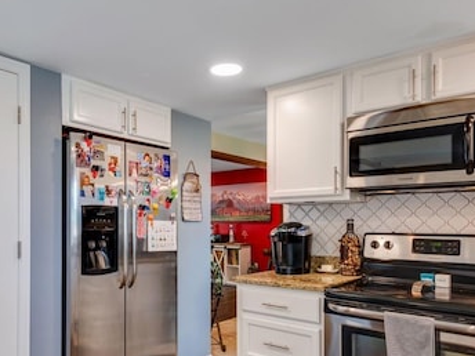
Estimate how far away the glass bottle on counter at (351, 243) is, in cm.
266.0
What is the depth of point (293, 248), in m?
2.727
